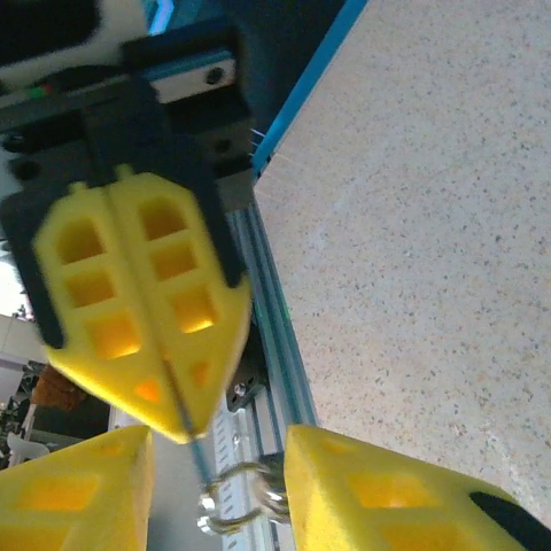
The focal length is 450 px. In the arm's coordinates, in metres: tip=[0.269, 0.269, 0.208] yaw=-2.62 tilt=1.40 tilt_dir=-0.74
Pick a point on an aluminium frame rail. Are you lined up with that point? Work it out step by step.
Aluminium frame rail: pixel (273, 344)
Where the gripper would land if it went straight down: right of the image
Error right in the image ≈ -0.232 m
Error up in the image ≈ 0.239 m
Image right, in the arm's axes = (cos(yaw), sin(yaw)) = (cos(-2.62), sin(-2.62)) = (-0.867, -0.498)
Image up, in the arm's axes = (-sin(yaw), cos(yaw)) = (0.498, -0.867)
Move = error right · image right + error up · image up = -0.232 · (-0.867, -0.498) + 0.239 · (0.498, -0.867) = (0.320, -0.092) m
New position = tip + move = (0.269, 0.269) + (0.320, -0.092) = (0.589, 0.177) m
Length of the move = √(0.320² + (-0.092)²) = 0.333 m
Lined up (within 0.02 m)? 0.333 ≥ 0.02, so no
